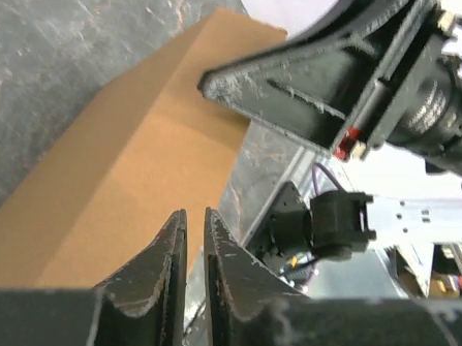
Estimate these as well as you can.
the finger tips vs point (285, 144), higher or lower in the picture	lower
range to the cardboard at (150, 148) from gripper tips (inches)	3.7
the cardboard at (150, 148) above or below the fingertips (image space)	above
